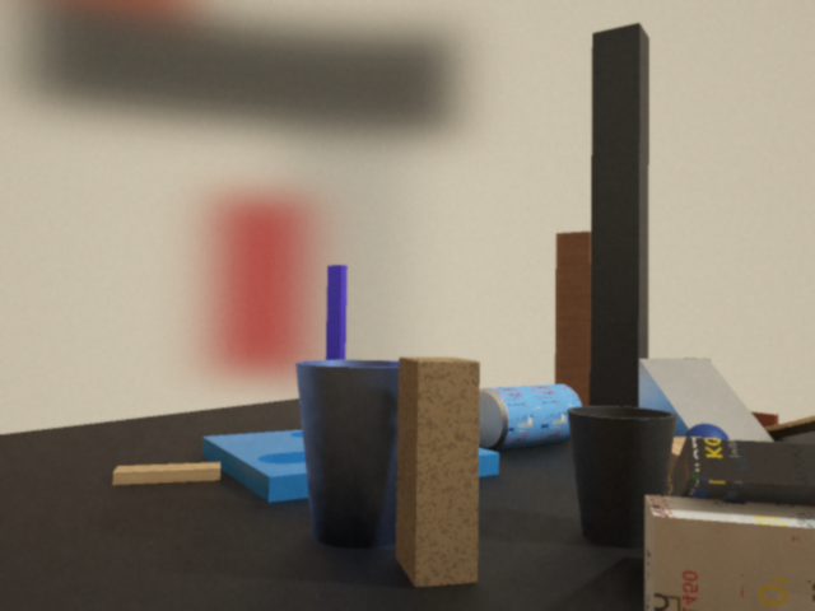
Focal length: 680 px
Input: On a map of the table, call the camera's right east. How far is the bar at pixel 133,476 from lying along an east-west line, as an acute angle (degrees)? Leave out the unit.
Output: 16
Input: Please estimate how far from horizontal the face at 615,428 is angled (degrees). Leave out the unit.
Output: 83
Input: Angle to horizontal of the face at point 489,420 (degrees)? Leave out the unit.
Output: 90
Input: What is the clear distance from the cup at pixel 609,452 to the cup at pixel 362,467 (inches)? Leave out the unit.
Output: 3.6
